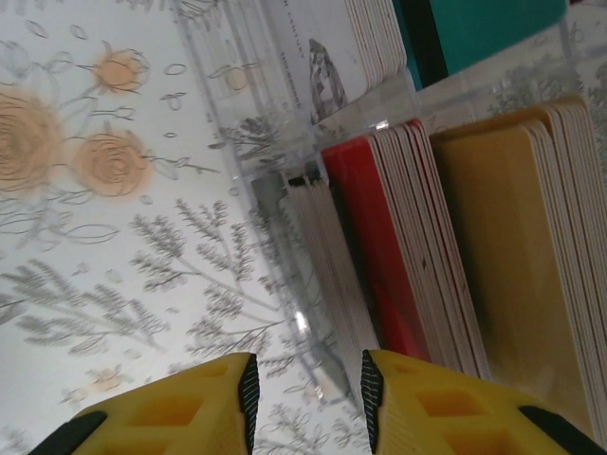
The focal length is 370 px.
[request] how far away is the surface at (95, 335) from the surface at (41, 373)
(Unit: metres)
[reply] Best guess: 0.029 metres.
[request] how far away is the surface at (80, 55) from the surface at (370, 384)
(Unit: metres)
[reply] Best guess: 0.165 metres.
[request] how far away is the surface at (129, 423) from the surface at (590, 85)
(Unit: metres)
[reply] Best guess: 0.233 metres.
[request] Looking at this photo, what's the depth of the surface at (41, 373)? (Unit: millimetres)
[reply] Looks like 163 millimetres.
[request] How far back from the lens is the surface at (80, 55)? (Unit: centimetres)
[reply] About 15.0 centimetres.
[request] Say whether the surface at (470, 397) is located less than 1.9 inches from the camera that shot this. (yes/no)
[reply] no
